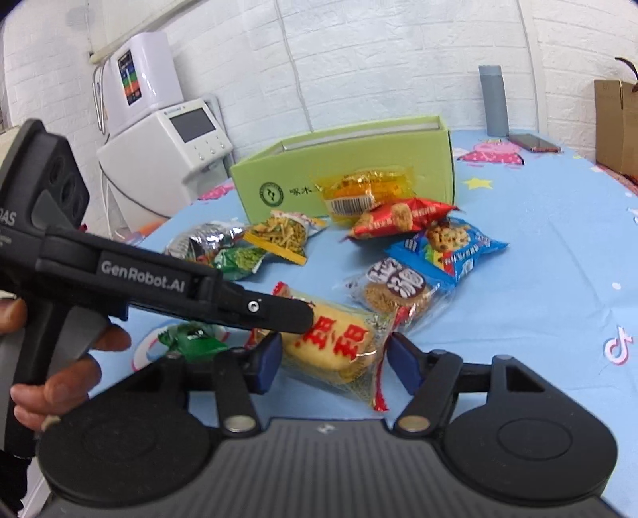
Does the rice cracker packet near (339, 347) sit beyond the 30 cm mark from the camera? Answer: no
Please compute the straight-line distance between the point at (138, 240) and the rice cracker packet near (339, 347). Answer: 87.5 cm
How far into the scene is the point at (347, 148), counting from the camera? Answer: 31.6 cm
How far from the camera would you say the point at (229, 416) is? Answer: 5.7 cm
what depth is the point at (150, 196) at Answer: 84.0 cm
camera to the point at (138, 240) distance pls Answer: 77.1 cm
